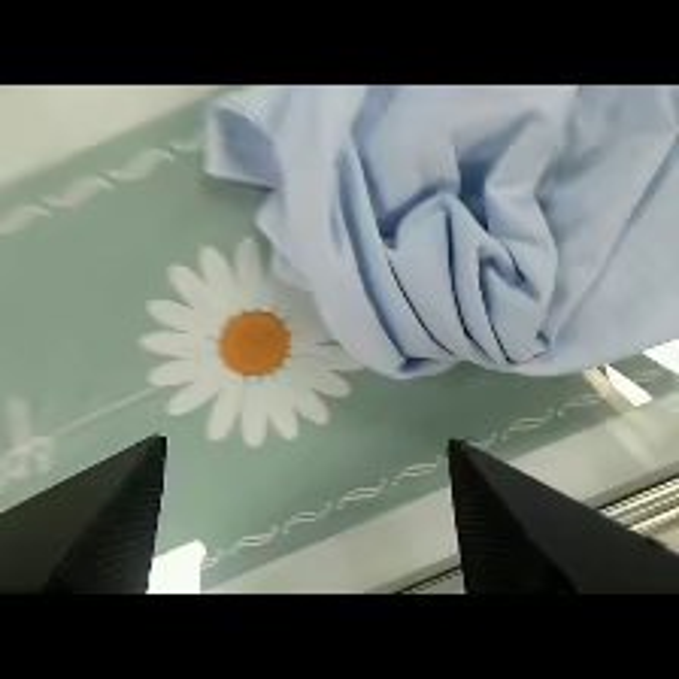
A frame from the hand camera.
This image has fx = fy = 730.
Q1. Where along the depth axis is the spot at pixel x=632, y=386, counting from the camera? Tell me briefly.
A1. 42.9 cm, roughly.

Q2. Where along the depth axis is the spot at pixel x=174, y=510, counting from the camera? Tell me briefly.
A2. 42.0 cm, roughly.

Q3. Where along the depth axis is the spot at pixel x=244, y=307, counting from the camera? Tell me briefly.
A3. 39.4 cm, roughly.

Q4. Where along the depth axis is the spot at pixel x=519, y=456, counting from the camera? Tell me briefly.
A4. 43.4 cm, roughly.

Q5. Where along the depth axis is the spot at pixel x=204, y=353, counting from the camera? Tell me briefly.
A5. 39.9 cm, roughly.

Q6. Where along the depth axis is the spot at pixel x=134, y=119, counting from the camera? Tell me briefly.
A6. 36.8 cm, roughly.

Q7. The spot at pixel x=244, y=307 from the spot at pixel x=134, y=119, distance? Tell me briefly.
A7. About 11.1 cm.

